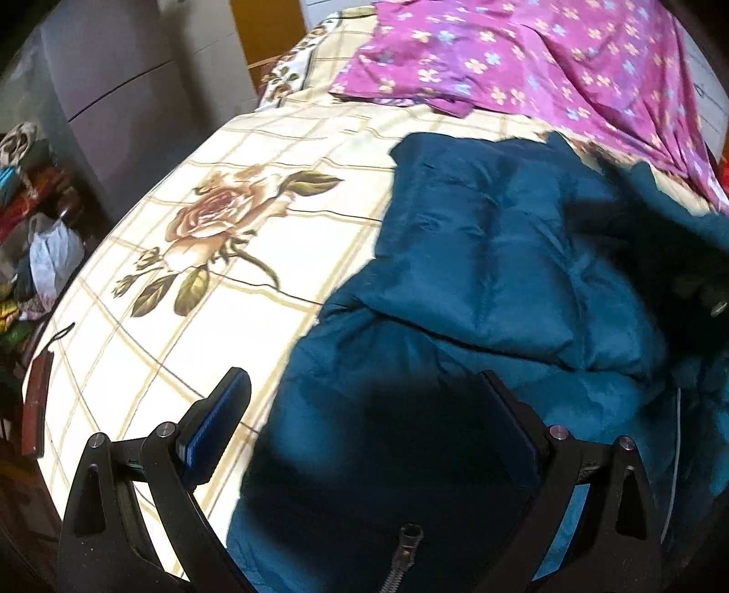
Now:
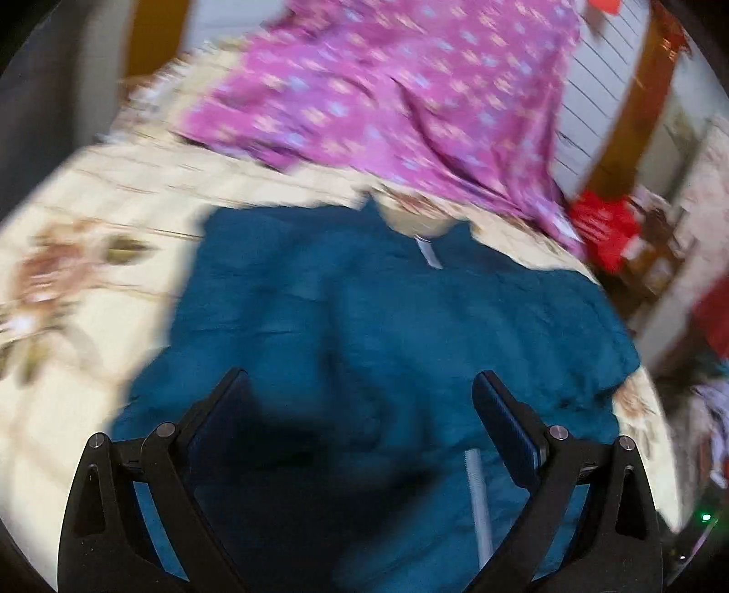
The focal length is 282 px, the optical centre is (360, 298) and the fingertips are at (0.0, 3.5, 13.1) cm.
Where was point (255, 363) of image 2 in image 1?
[497, 272]
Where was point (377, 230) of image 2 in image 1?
[576, 164]
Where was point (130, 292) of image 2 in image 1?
[322, 216]
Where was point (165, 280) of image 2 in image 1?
[362, 204]
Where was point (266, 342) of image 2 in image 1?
[502, 253]
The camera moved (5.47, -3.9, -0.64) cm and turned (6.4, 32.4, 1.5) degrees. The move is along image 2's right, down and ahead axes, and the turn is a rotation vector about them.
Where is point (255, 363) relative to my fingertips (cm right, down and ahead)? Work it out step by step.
Same point in image 1: (497, 272)
Lens distortion: too large to triangulate
Estimated depth ≈ 16.8 cm
Right of the camera ≈ -6.8 cm
Down from the camera ≈ 4.2 cm
Offset = (right, down, depth) − fingertips = (-6.8, 4.2, 16.8) − (0.0, 3.5, 13.1) = (-6.8, 0.7, 3.7) cm
Between the fingers? no
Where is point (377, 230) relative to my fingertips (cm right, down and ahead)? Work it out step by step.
Same point in image 1: (576, 164)
Lens distortion: too large to triangulate
Estimated depth ≈ 33.0 cm
Right of the camera = (x − centre x) × depth / focal length = (377 − 360) × 33.0 / 282 = 2.0 cm
Down from the camera = (y − centre y) × depth / focal length = (230 − 298) × 33.0 / 282 = -8.0 cm
Offset = (right, down, depth) − fingertips = (2.0, -8.0, 33.0) − (0.0, 3.5, 13.1) = (2.0, -11.5, 19.9) cm
Between the fingers? no
